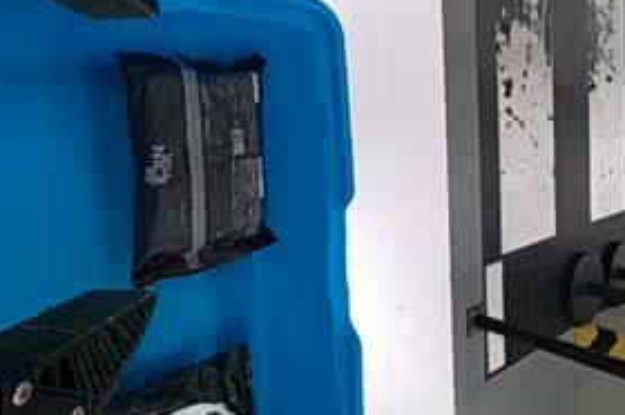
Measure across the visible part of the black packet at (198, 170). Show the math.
Physical span: about 12.2 cm
Opposite edges: (192, 61), (204, 268)
Span in pixels = sqrt((204 - 192)^2 + (268 - 61)^2) = 207 px
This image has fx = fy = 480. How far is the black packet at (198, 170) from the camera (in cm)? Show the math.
Depth = focal length * physical span / span in pixels = 480 * 12.2 / 207 = 28.3 cm
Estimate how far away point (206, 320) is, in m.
0.322
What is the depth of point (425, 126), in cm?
44.0
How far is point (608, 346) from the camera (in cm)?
212.1
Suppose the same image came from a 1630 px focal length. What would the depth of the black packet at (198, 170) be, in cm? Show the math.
Depth = focal length * physical span / span in pixels = 1630 * 12.2 / 207 = 96.1 cm
